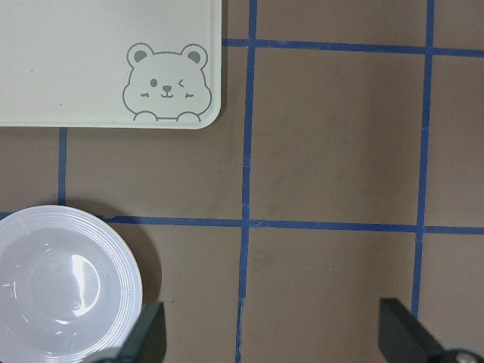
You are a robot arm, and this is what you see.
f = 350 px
Projected onto the approach axis, the distance from the fingertips to the round plate at <71, 291> comes to 0.297 m.
Measured left/right from the fingertips, the round plate at <71, 291> sits 0.243 m left.
